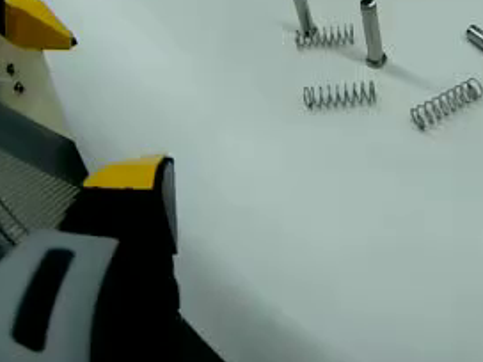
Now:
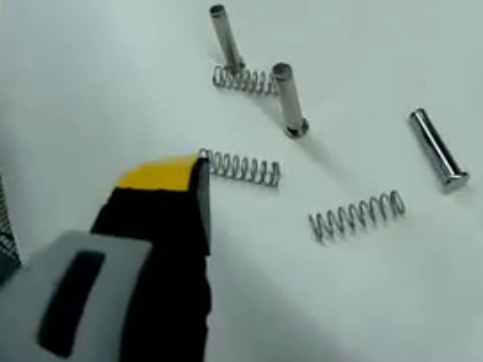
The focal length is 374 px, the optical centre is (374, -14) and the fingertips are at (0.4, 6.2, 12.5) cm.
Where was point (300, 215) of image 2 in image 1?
[399, 116]
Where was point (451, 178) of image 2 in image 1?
out of view
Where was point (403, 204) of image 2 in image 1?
[480, 88]
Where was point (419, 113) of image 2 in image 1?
[472, 28]
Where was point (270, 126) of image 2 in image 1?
[354, 64]
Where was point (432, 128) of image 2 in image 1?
out of view
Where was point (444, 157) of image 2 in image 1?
out of view
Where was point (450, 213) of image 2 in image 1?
out of view
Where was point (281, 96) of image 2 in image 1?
[366, 31]
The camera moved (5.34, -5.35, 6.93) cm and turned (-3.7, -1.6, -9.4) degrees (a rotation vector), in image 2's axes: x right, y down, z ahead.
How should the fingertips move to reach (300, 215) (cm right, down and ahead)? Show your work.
Same point in image 1: (399, 116)
Lens distortion: too large to triangulate
Depth ≈ 17.9 cm
Right of the camera ≈ -4.1 cm
Down from the camera ≈ 12.9 cm
From the fingertips = (right, down, depth) − fingertips = (-4.1, 12.9, 17.9) − (0.4, 6.2, 12.5) = (-4.5, 6.7, 5.4) cm
Between the fingers? no
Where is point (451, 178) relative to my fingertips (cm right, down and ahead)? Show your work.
Same point in image 1: out of view, so can't triangulate
Depth ≈ 18.9 cm
Right of the camera ≈ 4.4 cm
Down from the camera ≈ 10.9 cm
From the fingertips = (right, down, depth) − fingertips = (4.4, 10.9, 18.9) − (0.4, 6.2, 12.5) = (4.0, 4.7, 6.4) cm
Between the fingers? no
